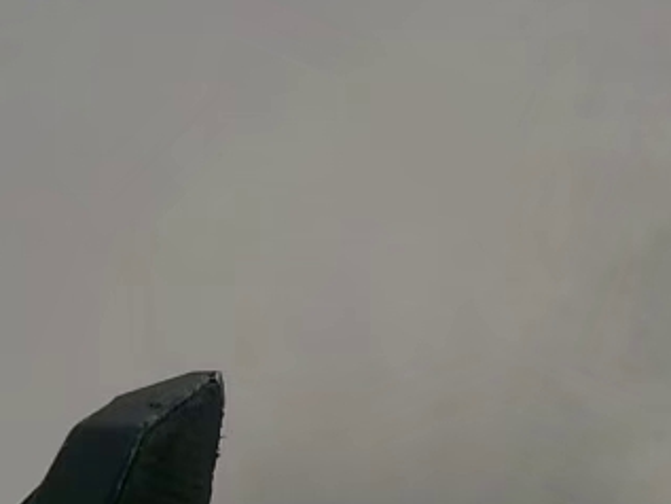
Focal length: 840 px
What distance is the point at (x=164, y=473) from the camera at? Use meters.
0.078
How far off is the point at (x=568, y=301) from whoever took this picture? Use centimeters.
20.3
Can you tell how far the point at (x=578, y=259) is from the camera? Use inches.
8.3
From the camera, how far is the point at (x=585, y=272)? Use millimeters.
207
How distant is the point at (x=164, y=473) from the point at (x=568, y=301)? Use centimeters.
14.6
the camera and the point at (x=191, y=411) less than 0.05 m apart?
nope
